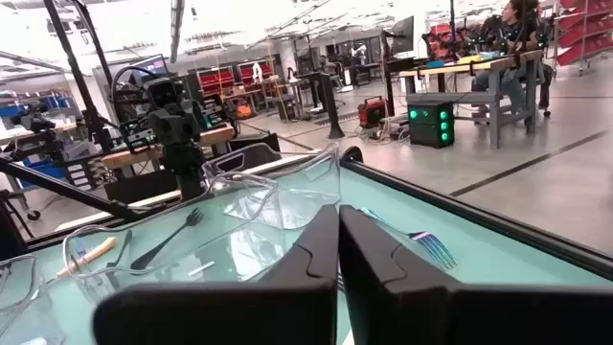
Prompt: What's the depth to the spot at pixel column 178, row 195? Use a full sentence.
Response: In camera coordinates, the spot at pixel column 178, row 195 has a depth of 79 cm.

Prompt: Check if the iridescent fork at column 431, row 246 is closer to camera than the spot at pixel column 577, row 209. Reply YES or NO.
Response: YES.

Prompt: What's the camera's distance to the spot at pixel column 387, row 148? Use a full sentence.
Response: In this image, the depth of the spot at pixel column 387, row 148 is roughly 387 cm.

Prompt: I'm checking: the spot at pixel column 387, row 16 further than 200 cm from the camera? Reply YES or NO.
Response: YES.

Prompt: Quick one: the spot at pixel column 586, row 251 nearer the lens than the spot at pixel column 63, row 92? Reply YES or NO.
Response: YES.

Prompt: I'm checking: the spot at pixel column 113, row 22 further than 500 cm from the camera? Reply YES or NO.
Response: NO.

